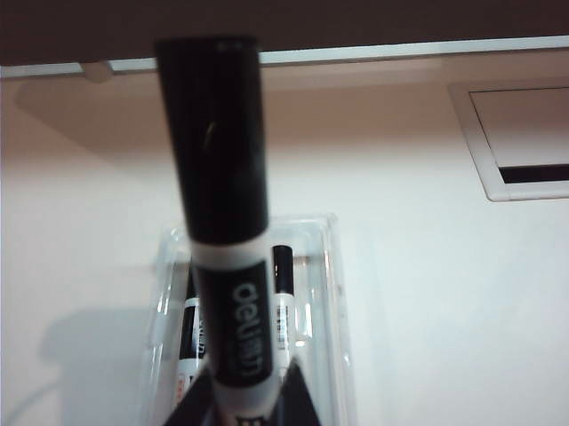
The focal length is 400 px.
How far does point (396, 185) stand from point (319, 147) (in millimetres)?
65

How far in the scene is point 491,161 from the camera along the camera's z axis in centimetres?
29.6

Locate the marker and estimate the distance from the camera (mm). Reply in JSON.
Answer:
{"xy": [217, 177], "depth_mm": 57}

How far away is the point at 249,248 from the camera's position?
2.53 inches

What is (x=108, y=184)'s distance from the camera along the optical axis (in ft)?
0.977

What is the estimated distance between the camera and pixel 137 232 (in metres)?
0.274

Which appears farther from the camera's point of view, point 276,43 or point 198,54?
point 276,43

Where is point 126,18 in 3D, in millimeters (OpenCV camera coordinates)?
(-124, -147, 305)

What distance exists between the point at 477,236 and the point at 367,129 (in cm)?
11.6

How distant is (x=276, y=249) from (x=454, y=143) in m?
0.165

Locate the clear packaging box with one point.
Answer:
[334, 294]

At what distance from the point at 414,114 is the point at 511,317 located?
0.170m

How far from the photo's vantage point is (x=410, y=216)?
0.897ft

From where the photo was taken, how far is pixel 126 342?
23.5 cm

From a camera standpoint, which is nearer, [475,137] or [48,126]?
[475,137]

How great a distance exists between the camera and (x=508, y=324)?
0.232 m

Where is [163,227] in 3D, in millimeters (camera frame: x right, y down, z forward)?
(-88, 9, 276)

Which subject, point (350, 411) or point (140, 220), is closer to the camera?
point (350, 411)

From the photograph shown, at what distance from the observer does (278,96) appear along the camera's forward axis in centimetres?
34.3
